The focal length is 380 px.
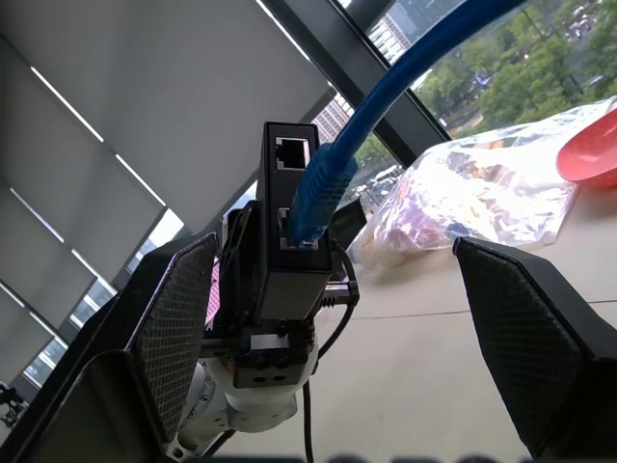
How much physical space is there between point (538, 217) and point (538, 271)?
428 millimetres

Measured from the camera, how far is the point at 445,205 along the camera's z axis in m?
0.55

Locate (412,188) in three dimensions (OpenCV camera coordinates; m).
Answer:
(0.179, -0.071, 0.624)

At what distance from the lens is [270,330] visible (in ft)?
0.59

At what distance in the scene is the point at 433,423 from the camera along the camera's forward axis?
307 millimetres

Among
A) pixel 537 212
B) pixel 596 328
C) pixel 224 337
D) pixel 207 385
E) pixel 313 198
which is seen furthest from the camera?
pixel 537 212

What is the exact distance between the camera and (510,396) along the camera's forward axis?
78mm

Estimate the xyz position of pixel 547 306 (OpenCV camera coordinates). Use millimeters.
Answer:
(43, 13, 67)

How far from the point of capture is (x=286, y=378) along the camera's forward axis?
7.51 inches

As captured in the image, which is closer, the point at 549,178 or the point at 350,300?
the point at 350,300

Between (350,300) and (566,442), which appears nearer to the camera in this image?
(566,442)

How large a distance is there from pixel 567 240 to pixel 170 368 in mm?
430

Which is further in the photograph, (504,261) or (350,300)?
(350,300)

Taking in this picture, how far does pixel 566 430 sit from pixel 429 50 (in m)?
0.07

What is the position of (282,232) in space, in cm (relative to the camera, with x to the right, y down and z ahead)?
(-0.6, 0.0, 11.4)

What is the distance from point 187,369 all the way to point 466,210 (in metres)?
0.51

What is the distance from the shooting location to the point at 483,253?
90mm

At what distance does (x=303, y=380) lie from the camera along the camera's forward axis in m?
0.20

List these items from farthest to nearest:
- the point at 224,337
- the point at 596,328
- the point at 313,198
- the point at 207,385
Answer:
1. the point at 207,385
2. the point at 224,337
3. the point at 313,198
4. the point at 596,328

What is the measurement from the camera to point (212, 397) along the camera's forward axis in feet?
0.83

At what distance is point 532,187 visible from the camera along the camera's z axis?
0.47m

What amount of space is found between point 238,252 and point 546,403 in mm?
119

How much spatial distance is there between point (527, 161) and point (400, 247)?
21.0 centimetres
